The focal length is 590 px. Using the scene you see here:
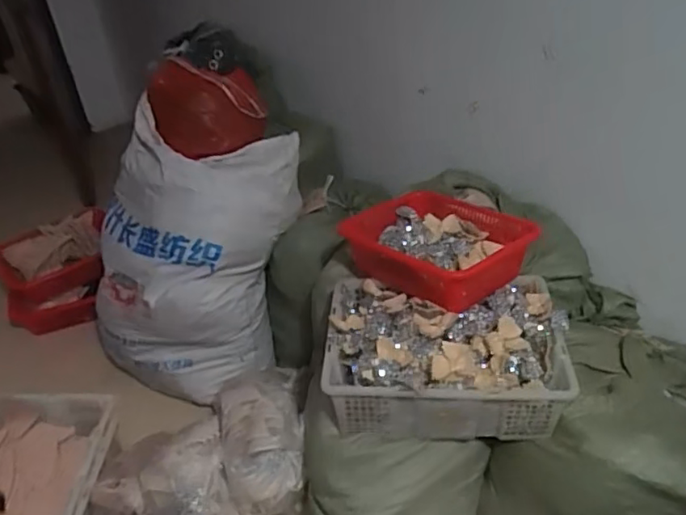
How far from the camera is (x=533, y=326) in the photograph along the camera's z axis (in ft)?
3.853

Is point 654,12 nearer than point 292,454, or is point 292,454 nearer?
point 654,12

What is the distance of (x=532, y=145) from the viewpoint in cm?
169.0

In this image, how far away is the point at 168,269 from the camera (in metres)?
1.599

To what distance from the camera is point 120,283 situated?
1.690 m

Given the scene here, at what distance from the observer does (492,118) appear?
165.0 cm

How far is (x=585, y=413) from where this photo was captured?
1.126 meters

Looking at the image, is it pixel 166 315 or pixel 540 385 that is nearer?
pixel 540 385

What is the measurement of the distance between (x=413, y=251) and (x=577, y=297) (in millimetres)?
510

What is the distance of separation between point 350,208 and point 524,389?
0.842 m

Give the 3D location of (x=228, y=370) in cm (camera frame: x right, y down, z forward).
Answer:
(-32.5, 32.4, 174.1)

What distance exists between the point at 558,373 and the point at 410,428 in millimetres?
309

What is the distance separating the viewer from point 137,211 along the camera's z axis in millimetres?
1685

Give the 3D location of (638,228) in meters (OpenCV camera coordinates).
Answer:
(0.903, -0.088, 1.710)

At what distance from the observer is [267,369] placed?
1818mm

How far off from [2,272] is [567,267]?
1851mm

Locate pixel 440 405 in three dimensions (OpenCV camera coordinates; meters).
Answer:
(0.185, 0.278, 1.097)

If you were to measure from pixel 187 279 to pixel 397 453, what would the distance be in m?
0.737

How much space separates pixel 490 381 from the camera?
3.639ft

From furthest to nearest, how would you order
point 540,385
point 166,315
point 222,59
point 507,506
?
point 222,59 → point 166,315 → point 507,506 → point 540,385

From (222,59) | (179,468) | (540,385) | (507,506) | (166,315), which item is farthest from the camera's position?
(222,59)

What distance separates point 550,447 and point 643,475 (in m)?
0.179
